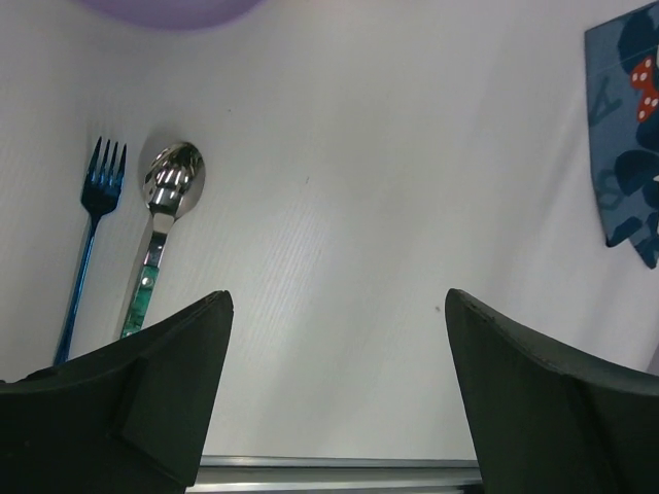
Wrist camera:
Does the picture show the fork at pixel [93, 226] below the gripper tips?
No

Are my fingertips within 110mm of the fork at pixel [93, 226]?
No

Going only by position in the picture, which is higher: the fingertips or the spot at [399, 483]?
The fingertips

